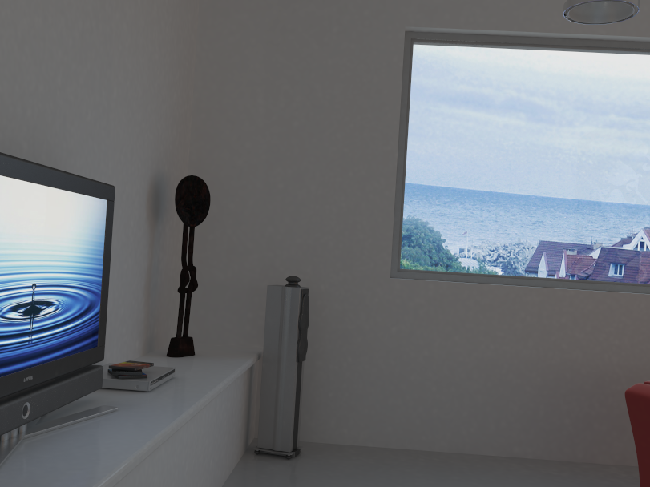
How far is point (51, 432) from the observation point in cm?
248

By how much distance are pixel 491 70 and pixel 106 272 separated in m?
3.33

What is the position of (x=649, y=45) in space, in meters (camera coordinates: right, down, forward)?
(2.32, -1.42, 5.07)

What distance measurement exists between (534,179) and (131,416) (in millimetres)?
3464

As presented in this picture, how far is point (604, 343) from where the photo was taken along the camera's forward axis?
4.94 metres

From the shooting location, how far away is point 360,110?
5.09 metres

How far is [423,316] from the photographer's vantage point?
502cm

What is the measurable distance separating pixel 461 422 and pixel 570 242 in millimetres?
1508

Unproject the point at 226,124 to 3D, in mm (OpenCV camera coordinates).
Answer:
(-711, -859, 5147)

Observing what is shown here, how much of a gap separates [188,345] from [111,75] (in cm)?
173

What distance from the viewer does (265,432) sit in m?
4.65

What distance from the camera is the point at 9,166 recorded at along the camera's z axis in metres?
2.17

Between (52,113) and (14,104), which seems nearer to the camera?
(14,104)

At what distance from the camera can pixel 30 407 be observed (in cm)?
239

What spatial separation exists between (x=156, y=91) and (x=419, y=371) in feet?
8.46

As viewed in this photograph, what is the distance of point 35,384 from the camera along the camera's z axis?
95.6 inches

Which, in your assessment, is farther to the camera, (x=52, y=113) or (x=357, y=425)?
(x=357, y=425)

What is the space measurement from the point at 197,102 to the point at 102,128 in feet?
5.65

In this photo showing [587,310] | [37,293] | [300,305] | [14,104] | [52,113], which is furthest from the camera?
[587,310]

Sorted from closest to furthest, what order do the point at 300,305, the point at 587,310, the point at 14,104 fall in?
the point at 14,104 < the point at 300,305 < the point at 587,310

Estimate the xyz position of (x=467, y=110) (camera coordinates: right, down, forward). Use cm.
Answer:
(104, -96, 516)

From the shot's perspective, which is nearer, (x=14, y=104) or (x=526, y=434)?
(x=14, y=104)

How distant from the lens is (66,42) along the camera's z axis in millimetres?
3068
